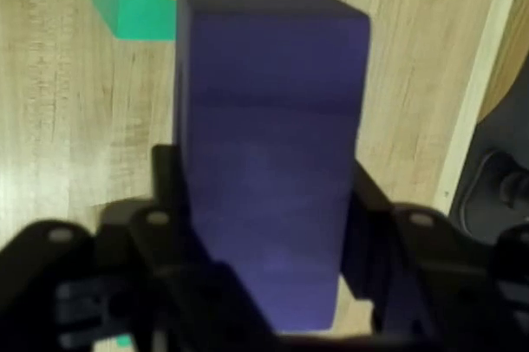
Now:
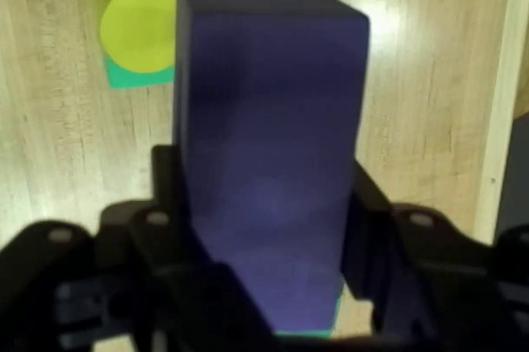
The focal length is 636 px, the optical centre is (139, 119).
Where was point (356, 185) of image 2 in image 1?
on the gripper
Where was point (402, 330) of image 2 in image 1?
on the gripper
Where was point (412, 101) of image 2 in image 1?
[388, 104]
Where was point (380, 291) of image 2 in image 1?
on the gripper
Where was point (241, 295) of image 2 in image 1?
on the gripper
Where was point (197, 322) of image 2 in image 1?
on the gripper
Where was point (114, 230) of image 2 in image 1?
on the gripper
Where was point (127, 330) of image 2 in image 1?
on the gripper
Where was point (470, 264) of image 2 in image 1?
on the gripper
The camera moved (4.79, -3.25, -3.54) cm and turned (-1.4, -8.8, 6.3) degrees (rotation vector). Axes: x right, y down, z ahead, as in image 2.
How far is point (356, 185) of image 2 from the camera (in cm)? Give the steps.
Same point in image 1: it moves with the camera, so can't triangulate
Depth ≈ 14.5 cm
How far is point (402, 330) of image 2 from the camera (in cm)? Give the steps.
Same point in image 1: it moves with the camera, so can't triangulate
Depth ≈ 11.1 cm
